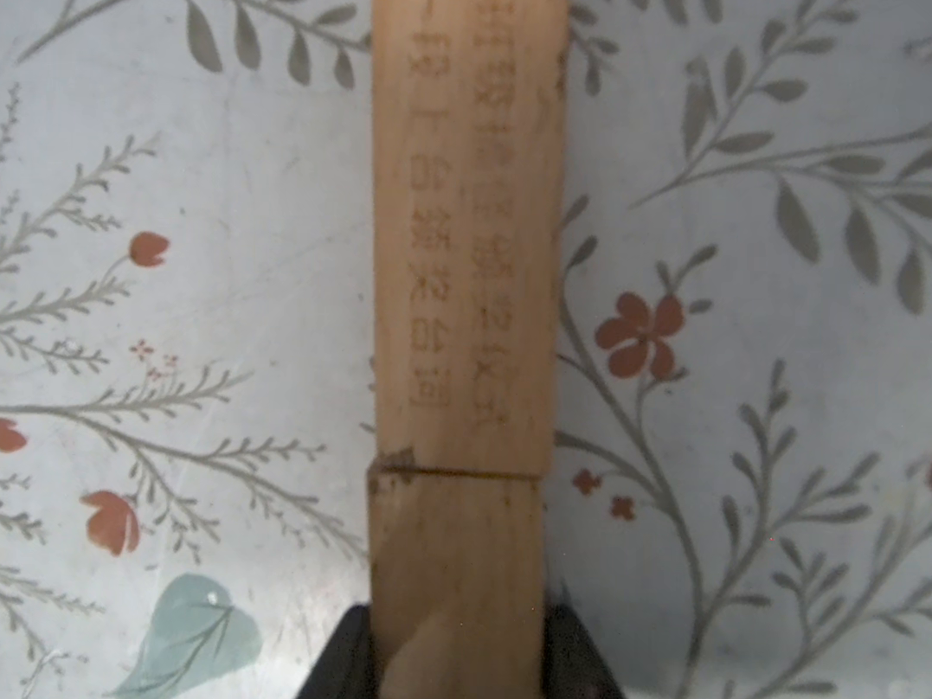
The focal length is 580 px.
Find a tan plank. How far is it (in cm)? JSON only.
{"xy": [455, 562], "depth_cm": 8.0}
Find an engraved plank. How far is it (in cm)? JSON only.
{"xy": [469, 161], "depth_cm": 7.3}
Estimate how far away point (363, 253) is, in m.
0.091
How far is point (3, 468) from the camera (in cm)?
10.7
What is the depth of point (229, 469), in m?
0.100
